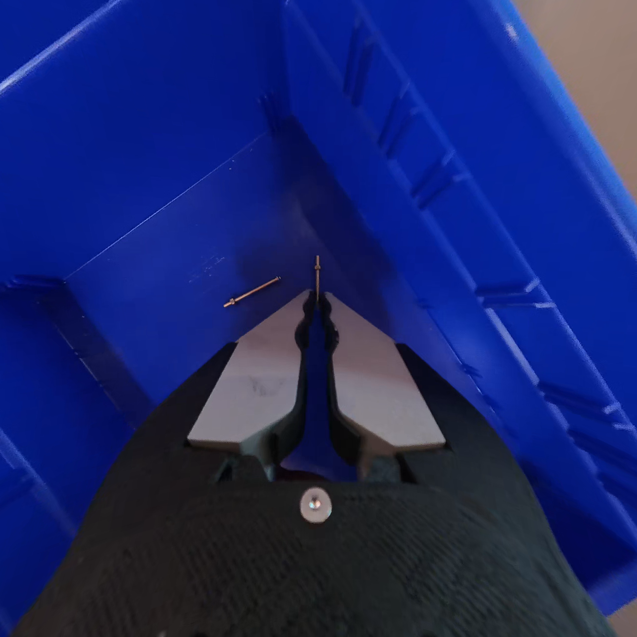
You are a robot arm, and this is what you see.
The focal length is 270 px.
Prompt: From this vantage point, how far off is the blue bin at [172, 155]? Round it.
Response: 13cm, roughly.

Prompt: closest to cam between pixel [370, 484] and the thin brass-toned metal screw at [317, 275]?
Response: Should be pixel [370, 484].

Prompt: Let me know the depth of pixel [221, 450]. Round it.
Response: Roughly 6cm from the viewpoint.

